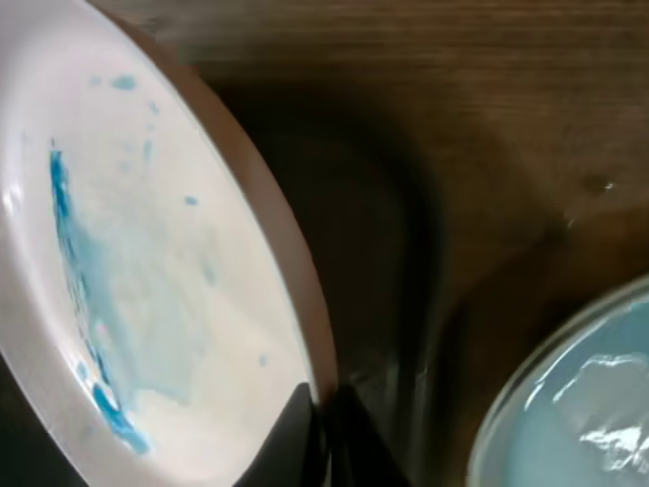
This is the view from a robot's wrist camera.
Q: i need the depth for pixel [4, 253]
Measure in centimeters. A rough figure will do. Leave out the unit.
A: 20
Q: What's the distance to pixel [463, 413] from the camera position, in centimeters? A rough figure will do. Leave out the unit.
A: 17
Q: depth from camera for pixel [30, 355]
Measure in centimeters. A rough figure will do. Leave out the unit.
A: 21
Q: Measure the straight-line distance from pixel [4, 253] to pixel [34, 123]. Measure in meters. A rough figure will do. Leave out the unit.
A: 0.07
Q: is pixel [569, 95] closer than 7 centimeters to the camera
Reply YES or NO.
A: NO
